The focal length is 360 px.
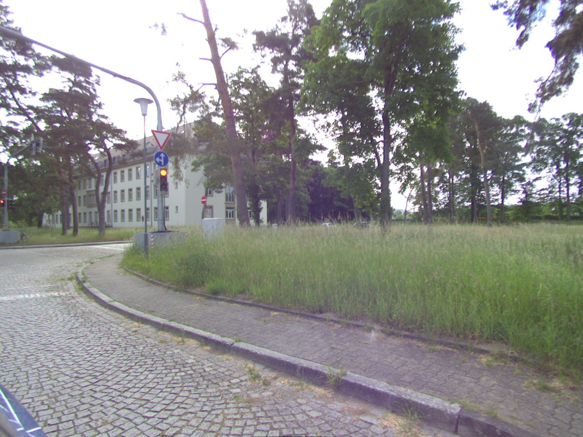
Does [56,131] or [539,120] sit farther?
[56,131]

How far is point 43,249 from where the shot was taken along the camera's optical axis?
24279 millimetres

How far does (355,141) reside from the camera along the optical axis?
20.4 m

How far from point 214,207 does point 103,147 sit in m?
26.5

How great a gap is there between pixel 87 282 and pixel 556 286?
9866 mm

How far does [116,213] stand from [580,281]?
73886 millimetres

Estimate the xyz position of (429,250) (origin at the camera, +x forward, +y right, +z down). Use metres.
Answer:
(5.35, 2.04, 0.46)

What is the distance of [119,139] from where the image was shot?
3201 centimetres

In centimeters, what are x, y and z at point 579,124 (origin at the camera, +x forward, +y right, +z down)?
(7966, 6336, -2006)

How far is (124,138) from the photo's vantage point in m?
32.4

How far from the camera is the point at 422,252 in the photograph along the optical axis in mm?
5798

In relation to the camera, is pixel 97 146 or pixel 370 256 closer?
pixel 370 256

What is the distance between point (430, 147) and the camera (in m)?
19.3

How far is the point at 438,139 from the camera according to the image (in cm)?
2045

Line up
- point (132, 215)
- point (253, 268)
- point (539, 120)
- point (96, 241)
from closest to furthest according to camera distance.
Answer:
point (253, 268), point (539, 120), point (96, 241), point (132, 215)

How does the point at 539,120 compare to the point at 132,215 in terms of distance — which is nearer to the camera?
the point at 539,120

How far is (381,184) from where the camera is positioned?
74.3 ft

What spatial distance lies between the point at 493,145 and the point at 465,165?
642 cm

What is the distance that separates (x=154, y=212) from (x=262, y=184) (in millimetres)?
38107

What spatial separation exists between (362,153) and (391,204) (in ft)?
11.0

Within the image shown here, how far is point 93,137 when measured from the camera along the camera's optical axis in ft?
93.0

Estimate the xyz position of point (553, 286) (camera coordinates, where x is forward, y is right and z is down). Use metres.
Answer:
(4.46, 3.22, 0.81)

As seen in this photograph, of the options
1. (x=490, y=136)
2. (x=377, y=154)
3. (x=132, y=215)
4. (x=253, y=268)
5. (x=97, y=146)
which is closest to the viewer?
(x=253, y=268)
